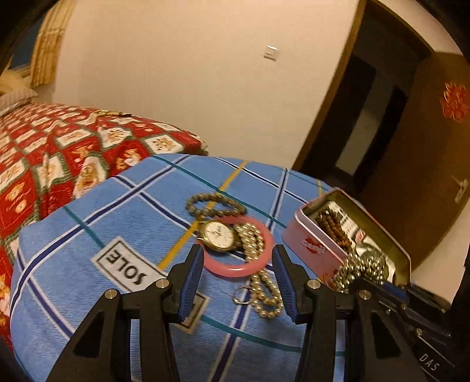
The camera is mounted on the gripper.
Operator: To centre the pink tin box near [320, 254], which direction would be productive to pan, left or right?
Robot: right
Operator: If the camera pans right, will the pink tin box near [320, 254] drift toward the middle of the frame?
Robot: yes
